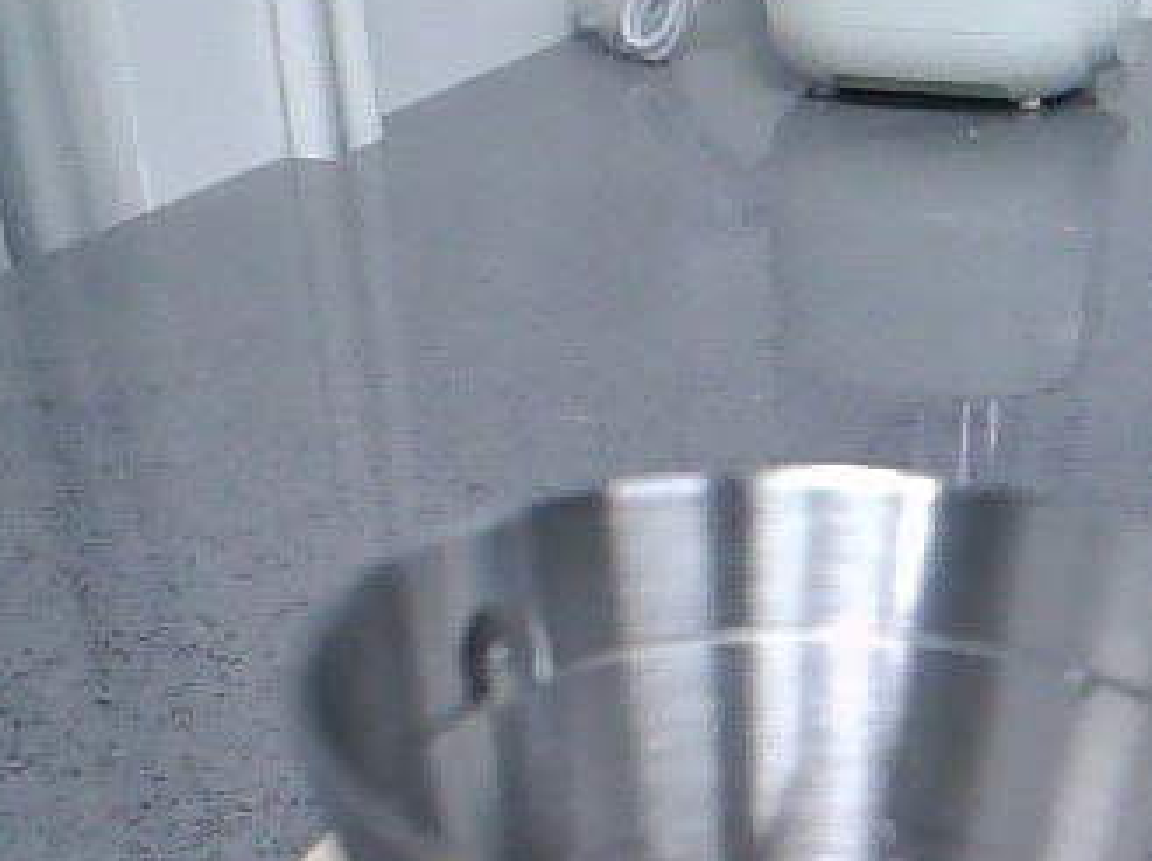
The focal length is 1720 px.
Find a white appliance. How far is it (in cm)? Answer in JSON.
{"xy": [1010, 8], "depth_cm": 93.3}
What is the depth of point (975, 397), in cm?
58.7
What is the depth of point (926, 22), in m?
0.942
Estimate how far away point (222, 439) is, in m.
0.539
